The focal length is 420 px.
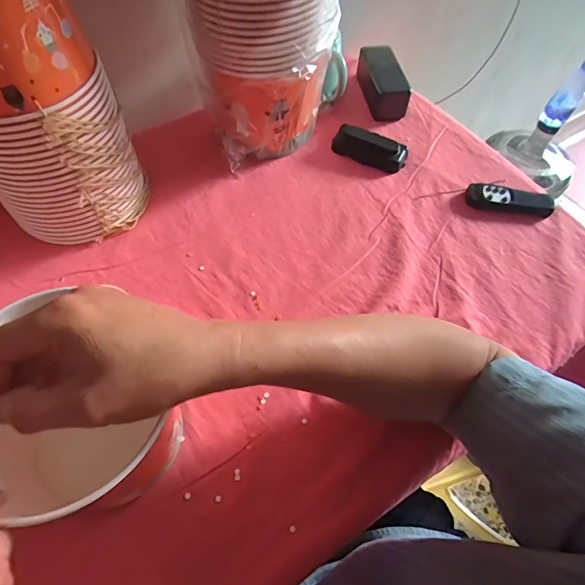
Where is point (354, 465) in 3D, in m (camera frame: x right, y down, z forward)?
(0.058, 0.160, 0.386)

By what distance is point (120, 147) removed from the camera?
19.11 inches

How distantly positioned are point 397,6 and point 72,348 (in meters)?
0.992

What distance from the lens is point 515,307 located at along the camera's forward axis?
502 mm

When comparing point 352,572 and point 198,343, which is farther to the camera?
point 352,572

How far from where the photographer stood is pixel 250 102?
1.710ft

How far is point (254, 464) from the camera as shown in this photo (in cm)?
39.0

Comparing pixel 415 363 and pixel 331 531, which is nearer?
pixel 415 363

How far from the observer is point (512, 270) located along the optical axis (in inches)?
20.73

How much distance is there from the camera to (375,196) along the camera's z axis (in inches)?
22.80

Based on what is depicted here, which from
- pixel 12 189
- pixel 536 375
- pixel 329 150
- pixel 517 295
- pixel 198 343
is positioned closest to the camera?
pixel 198 343

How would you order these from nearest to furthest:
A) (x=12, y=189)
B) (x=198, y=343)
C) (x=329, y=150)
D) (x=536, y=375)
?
(x=198, y=343) → (x=536, y=375) → (x=12, y=189) → (x=329, y=150)

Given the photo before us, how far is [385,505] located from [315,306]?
21.3 centimetres

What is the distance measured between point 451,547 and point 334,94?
59.7 cm

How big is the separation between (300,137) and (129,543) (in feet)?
1.725

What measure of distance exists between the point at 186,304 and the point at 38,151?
0.689 feet

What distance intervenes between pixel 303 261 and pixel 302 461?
235 millimetres

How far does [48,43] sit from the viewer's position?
36.2 cm

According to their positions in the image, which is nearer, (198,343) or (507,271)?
(198,343)

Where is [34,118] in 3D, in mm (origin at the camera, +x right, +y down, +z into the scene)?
(-235, -158, 380)

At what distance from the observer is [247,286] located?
0.493 metres

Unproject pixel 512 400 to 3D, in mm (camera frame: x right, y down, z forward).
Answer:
(165, 81, 314)

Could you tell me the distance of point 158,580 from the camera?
34.7 centimetres
